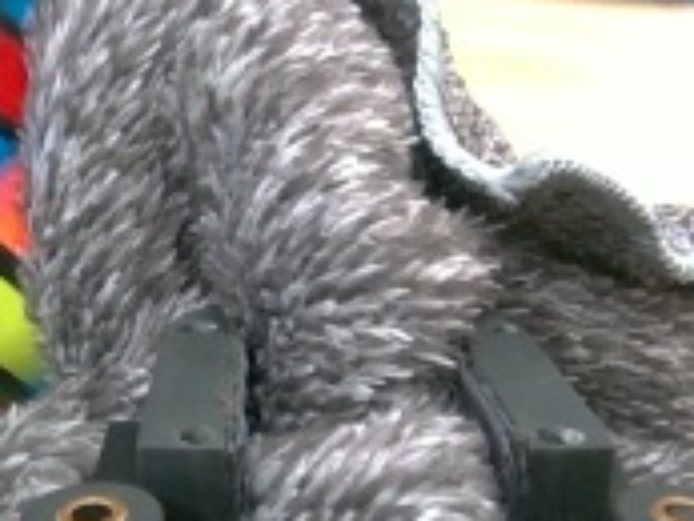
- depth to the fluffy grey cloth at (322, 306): 9 cm
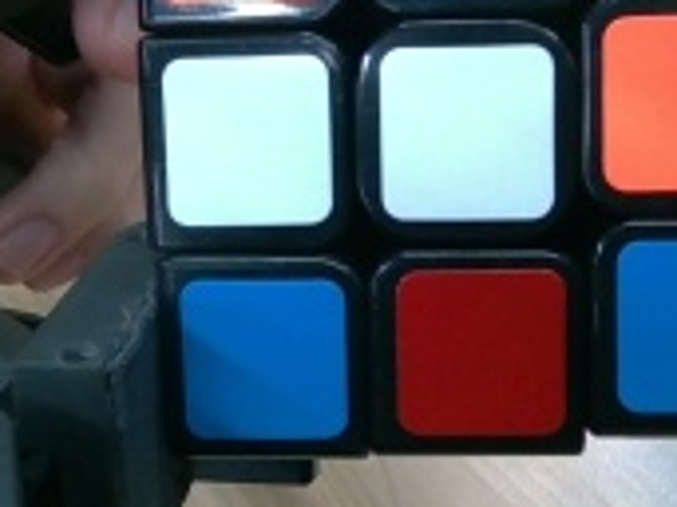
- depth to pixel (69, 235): 18 cm
